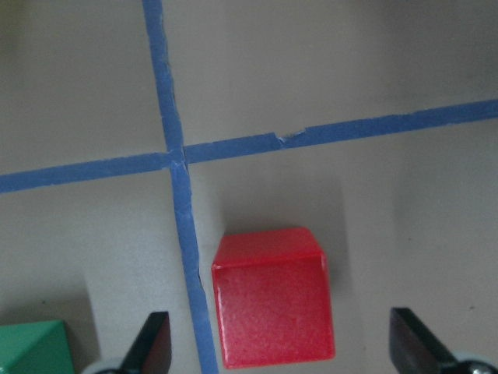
(1) Suppose the red block at 270,276 leans over sideways onto the green block at 33,348. Which side of the red block at 270,276 should be propped, left or right, camera's view?
Solution: left
(2) If your gaze crosses the photo side to side and lands on the red block at 270,276 later than the green block at 33,348, which edge is it heading toward, right or left?
Solution: right
